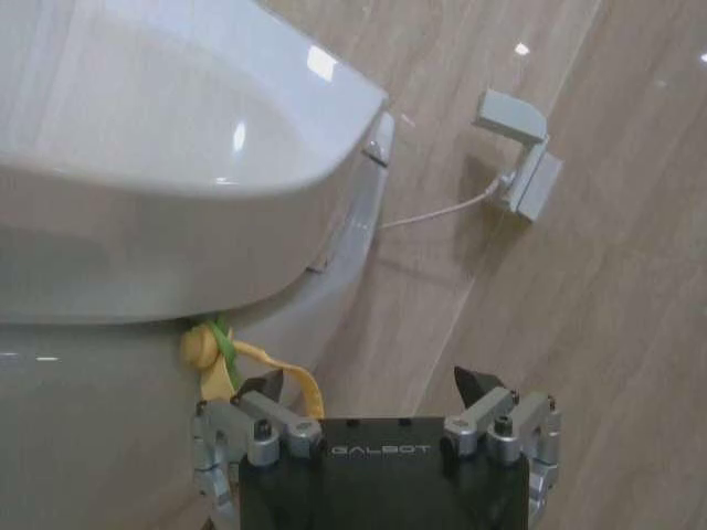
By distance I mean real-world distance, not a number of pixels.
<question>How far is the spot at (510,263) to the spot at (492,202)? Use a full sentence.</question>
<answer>distance from the spot at (510,263) to the spot at (492,202) is roughly 9.8 centimetres</answer>
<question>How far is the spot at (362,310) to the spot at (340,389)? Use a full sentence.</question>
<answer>distance from the spot at (362,310) to the spot at (340,389) is roughly 13.9 centimetres</answer>
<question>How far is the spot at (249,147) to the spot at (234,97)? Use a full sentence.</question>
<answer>distance from the spot at (249,147) to the spot at (234,97) is roughly 6.0 centimetres</answer>
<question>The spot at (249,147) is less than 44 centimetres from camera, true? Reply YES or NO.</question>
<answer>YES</answer>
